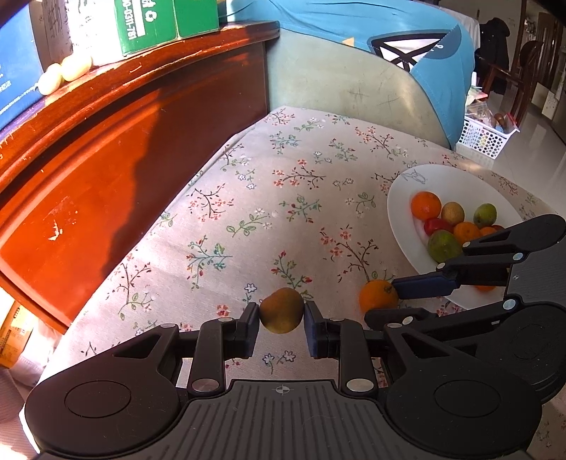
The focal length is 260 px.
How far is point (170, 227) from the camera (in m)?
0.253
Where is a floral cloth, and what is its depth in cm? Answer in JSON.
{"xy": [289, 205], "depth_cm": 27.2}
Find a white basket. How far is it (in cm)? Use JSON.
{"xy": [482, 138], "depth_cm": 89.4}
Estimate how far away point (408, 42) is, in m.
0.246
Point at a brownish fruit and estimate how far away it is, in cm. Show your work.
Pixel: (282, 310)
Endpoints: (263, 325), (301, 297)
Size in pixels = √((301 - 263)² + (325 - 297)²) = 47 px
Physical size ≈ 2.6 cm
Distance = focal length × physical size / size in pixels = 260 × 2.6 / 47 = 14.4 cm
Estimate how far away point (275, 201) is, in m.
0.275
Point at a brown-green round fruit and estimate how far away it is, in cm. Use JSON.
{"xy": [443, 246], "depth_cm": 20.1}
